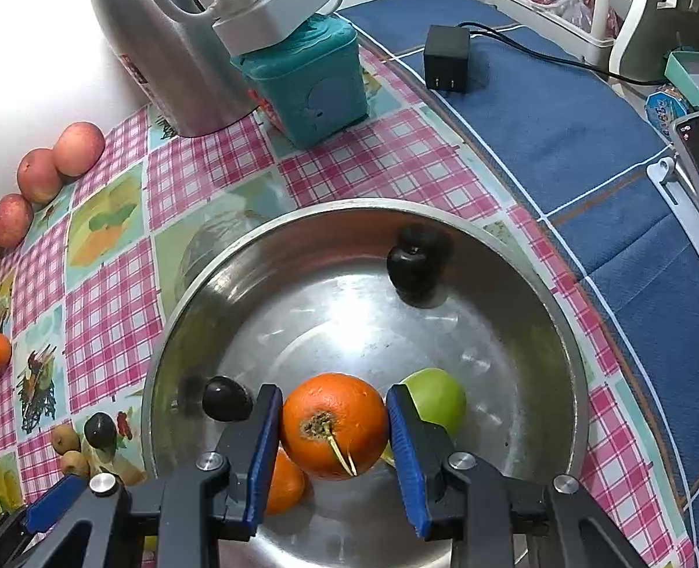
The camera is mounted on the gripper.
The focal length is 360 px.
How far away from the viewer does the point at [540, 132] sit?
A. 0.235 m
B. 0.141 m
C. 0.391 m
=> A.
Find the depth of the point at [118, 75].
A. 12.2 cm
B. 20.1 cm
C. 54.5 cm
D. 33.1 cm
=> D.
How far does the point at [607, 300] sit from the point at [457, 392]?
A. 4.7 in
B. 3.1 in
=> A.
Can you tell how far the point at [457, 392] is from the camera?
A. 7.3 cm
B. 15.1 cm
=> B.
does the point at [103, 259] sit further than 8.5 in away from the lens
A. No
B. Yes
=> B.
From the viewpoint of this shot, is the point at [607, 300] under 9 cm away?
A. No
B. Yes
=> A.
